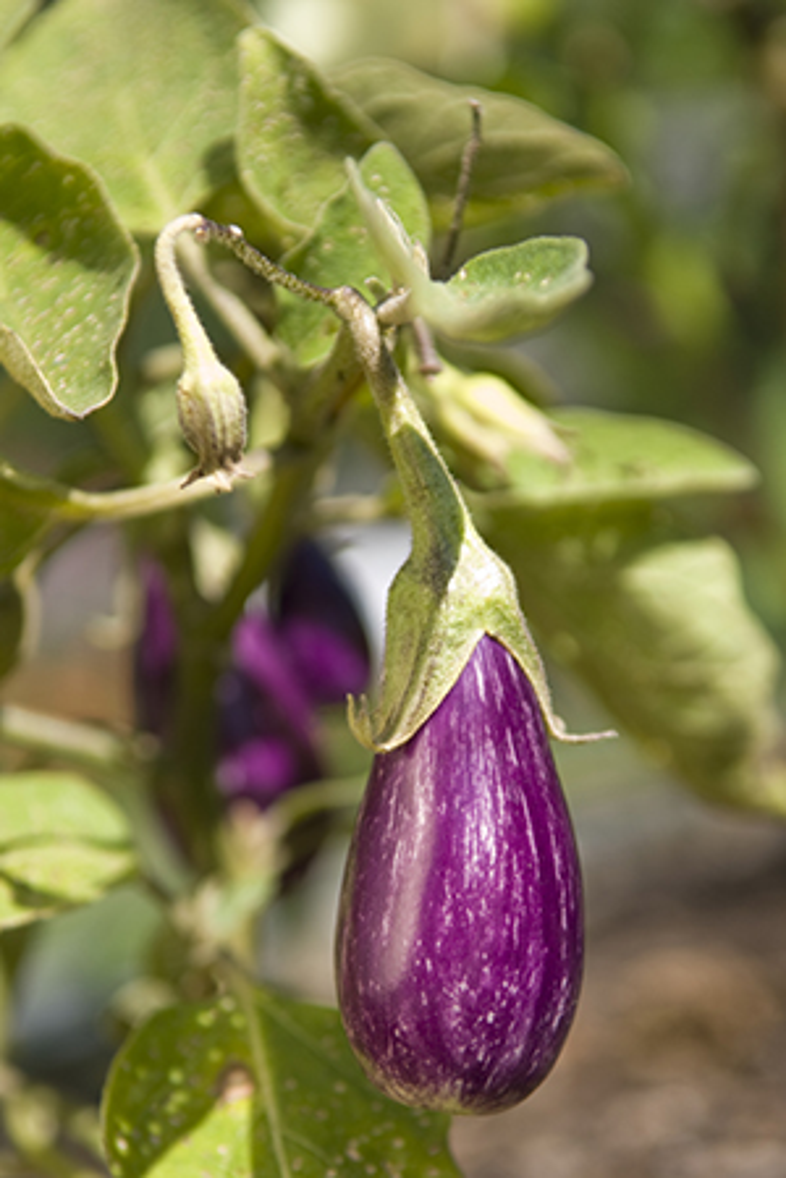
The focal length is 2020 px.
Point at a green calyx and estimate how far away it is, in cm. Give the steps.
Pixel: (433, 571)
Edges: (349, 289), (444, 697)
Size in pixels = √((444 - 349)² + (697 - 289)²) = 419 px
Physical size ≈ 6.8 cm
Depth = focal length × physical size / size in pixels = 2020 × 6.8 / 419 = 32.8 cm
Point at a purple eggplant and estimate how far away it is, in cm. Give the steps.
Pixel: (462, 904)
Edges: (446, 1108), (483, 637)
Size in pixels = √((483 - 446)² + (1108 - 637)²) = 472 px
Physical size ≈ 7.6 cm
Depth = focal length × physical size / size in pixels = 2020 × 7.6 / 472 = 32.5 cm
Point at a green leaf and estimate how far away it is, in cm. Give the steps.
Pixel: (504, 147)
Edges: (334, 79), (617, 184)
Size in pixels = √((617 - 334)² + (184 - 79)²) = 302 px
Physical size ≈ 6.2 cm
Depth = focal length × physical size / size in pixels = 2020 × 6.2 / 302 = 41.5 cm
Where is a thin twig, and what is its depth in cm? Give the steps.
Pixel: (462, 189)
Edges: (444, 276), (478, 103)
Size in pixels = √((478 - 444)² + (276 - 103)²) = 176 px
Physical size ≈ 3.3 cm
Depth = focal length × physical size / size in pixels = 2020 × 3.3 / 176 = 37.9 cm
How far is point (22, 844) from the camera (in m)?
0.435
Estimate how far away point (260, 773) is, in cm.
51.3
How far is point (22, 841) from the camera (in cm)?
43.7
